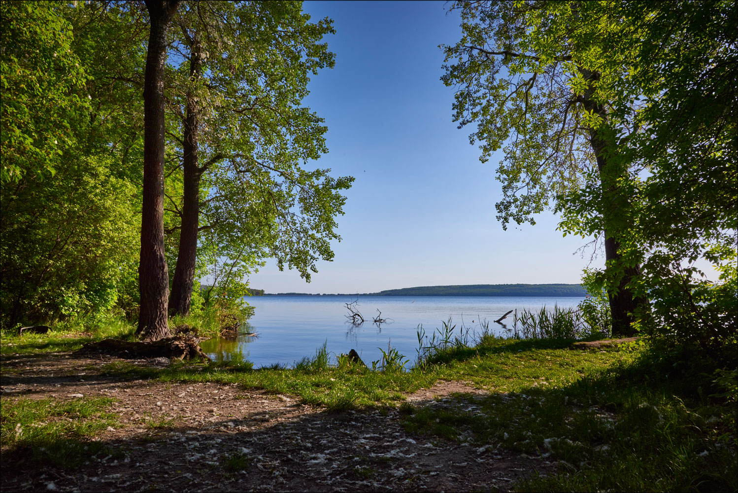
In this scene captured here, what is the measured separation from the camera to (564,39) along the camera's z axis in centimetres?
1042

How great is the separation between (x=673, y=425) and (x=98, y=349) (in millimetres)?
12214

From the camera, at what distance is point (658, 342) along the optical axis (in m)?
6.29

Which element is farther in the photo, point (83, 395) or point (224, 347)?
point (224, 347)

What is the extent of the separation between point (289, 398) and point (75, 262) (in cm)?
1104

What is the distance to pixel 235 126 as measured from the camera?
12.4m

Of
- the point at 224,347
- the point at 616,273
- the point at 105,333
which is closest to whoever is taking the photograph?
the point at 616,273

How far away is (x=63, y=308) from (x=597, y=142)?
2035cm

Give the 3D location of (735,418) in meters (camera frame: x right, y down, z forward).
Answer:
(3.76, 1.76, 3.64)

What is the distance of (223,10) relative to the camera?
12.2 m

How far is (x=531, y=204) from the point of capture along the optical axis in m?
16.5

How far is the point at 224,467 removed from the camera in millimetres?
3928

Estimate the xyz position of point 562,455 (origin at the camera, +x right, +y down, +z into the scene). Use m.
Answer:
(2.24, 2.42, 4.11)

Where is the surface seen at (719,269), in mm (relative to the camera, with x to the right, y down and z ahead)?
(5686, 372, 5758)

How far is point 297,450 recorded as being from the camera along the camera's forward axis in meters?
4.47

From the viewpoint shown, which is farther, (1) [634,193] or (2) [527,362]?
(2) [527,362]

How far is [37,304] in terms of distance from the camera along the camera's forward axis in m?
12.7

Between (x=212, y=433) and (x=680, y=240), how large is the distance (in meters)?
6.89

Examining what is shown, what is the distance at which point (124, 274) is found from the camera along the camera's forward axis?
1605cm

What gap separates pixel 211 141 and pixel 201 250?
9736mm

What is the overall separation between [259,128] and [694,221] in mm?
13932

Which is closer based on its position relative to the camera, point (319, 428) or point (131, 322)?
point (319, 428)

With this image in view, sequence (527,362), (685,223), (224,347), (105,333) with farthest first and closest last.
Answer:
(224,347)
(105,333)
(527,362)
(685,223)
